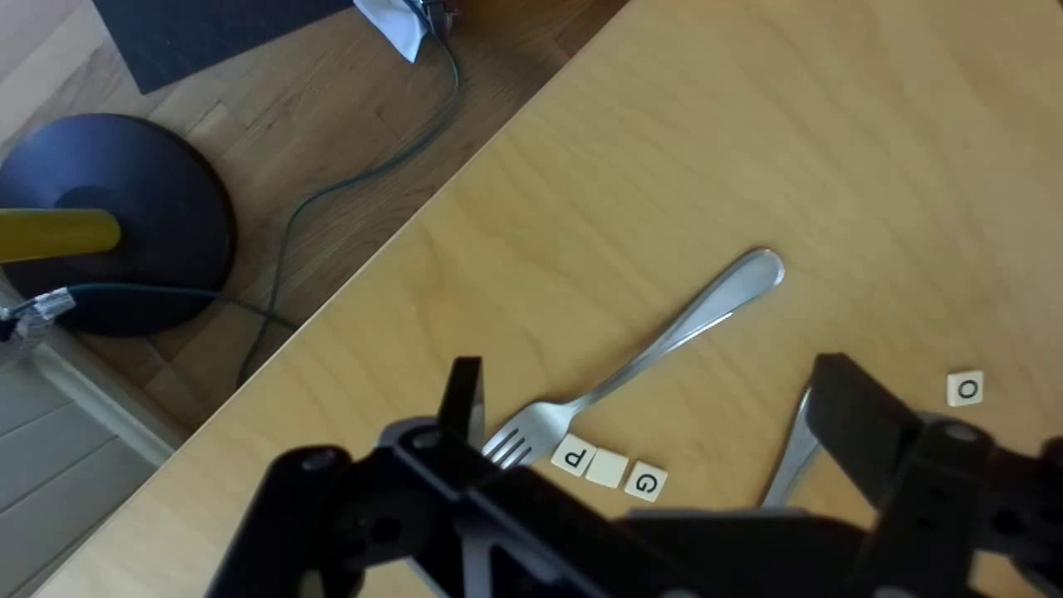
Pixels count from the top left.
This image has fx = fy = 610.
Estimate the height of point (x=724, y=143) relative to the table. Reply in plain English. Its height is 0 centimeters.
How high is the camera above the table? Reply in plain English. It's 31 centimeters up.
